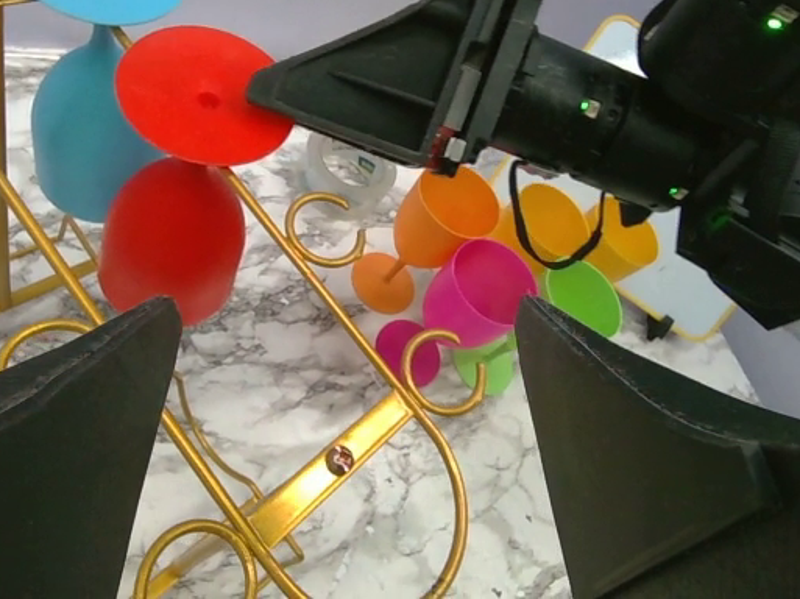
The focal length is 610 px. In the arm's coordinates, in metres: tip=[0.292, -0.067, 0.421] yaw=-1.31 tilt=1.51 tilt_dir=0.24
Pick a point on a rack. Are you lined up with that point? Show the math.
Rack: pixel (264, 521)
Going straight down, the gripper lands at: (138, 556)
Offset right in the image ~ 0.004 m
Offset up in the image ~ -0.034 m, ignoring height (the point only appears above the landing spot because of the viewpoint)
Image right, in the arm's axes = (cos(yaw), sin(yaw)) = (cos(-1.31), sin(-1.31)) = (0.258, -0.966)
Image up, in the arm's axes = (-sin(yaw), cos(yaw)) = (0.966, 0.258)
Move = offset right * image right + offset up * image up = 0.004 * (0.258, -0.966) + (-0.034) * (0.966, 0.258) = (-0.032, -0.013) m
Goal = tip + move = (0.292, -0.067) + (-0.032, -0.013) = (0.260, -0.080) m
Distance to move = sqrt((-0.032)**2 + (-0.013)**2) = 0.035 m
Lined up (within 0.02 m)? 0.035 >= 0.02, so no
